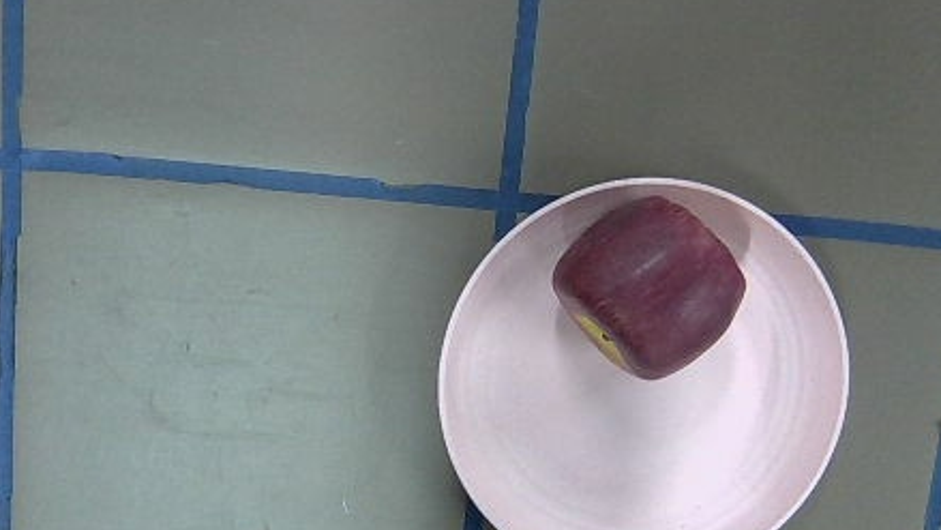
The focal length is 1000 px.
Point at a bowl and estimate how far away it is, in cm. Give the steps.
Position in the image: (620, 477)
Edges: (438, 380), (847, 380)
Size in pixels = 847 - 438 = 409 px
Actual size ≈ 19.7 cm
Distance from the camera = focal length * actual size / size in pixels = 1000 * 19.7 / 409 = 48.2 cm
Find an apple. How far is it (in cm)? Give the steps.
Position in the image: (646, 282)
Edges: (591, 225), (710, 345)
Size in pixels = sqrt((710 - 591)^2 + (345 - 225)^2) = 169 px
Actual size ≈ 7.3 cm
Distance from the camera = focal length * actual size / size in pixels = 1000 * 7.3 / 169 = 43.2 cm
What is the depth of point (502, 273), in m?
0.480
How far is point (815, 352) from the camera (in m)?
0.487
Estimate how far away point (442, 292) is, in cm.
49.7
